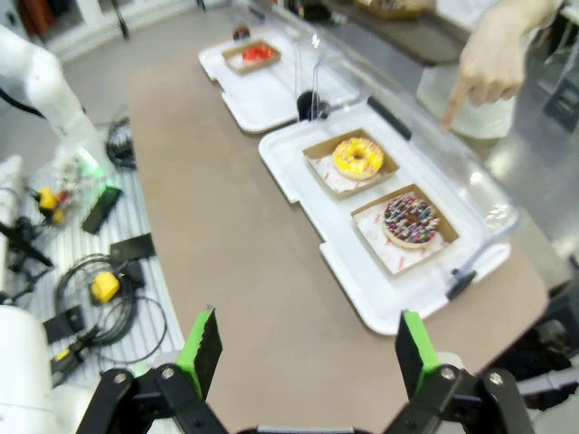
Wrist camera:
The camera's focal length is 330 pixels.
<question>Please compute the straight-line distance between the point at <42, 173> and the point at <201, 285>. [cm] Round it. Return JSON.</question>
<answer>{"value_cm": 89}</answer>
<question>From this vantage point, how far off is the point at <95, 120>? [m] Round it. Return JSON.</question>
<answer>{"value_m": 2.25}</answer>
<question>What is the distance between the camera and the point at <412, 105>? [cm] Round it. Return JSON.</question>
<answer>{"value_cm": 43}</answer>
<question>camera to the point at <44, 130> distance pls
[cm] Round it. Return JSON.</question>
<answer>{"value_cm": 228}</answer>
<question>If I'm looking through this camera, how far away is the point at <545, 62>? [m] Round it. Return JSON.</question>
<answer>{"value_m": 2.52}</answer>
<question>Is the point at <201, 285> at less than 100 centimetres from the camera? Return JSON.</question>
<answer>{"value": true}</answer>
